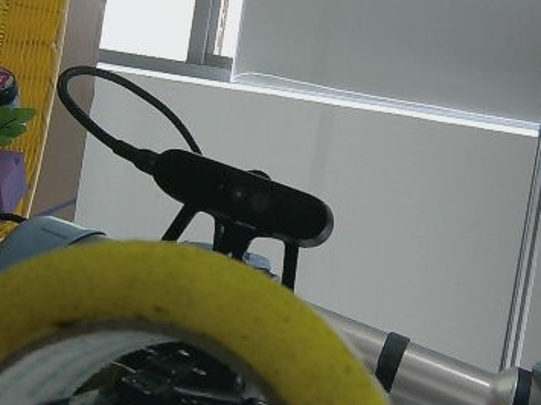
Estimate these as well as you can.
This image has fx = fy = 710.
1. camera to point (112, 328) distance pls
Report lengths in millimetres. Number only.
146
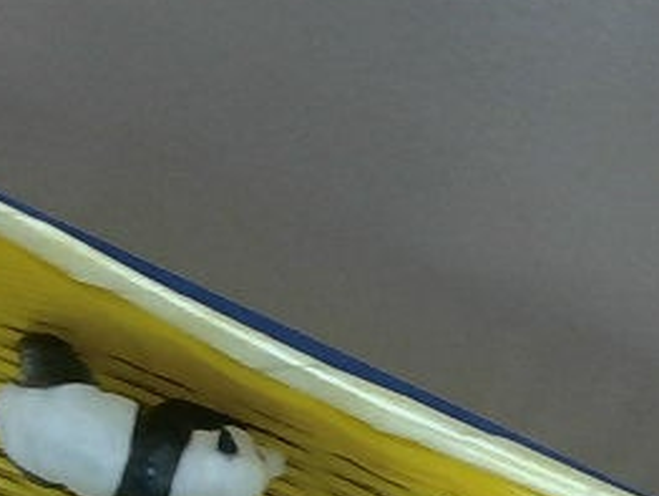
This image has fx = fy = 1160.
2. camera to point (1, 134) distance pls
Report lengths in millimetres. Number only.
386
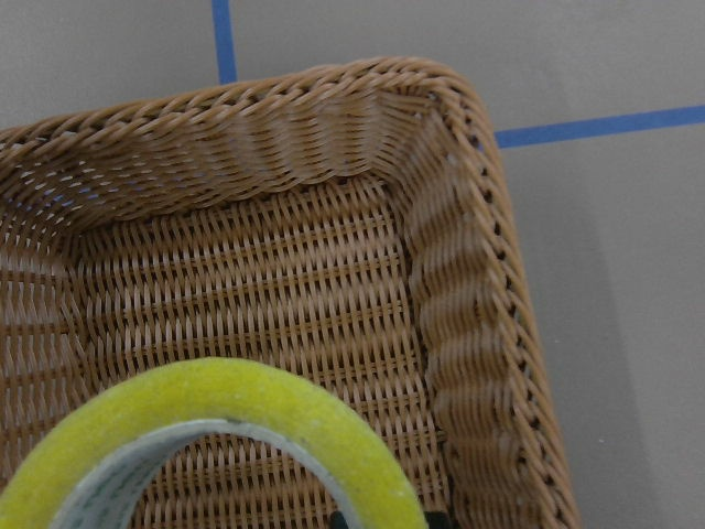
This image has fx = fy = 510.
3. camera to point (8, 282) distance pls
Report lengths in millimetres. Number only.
239
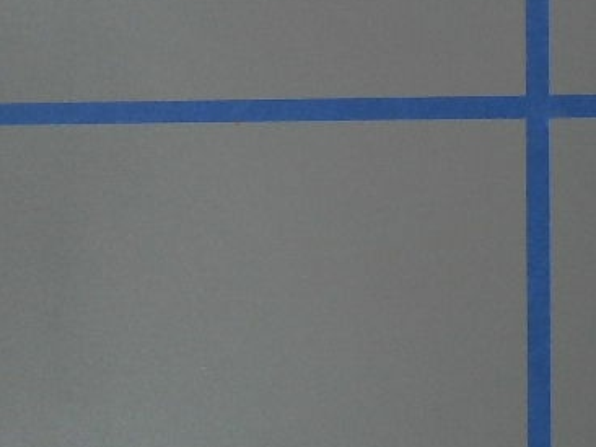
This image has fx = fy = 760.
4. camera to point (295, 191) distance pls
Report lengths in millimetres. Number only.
346
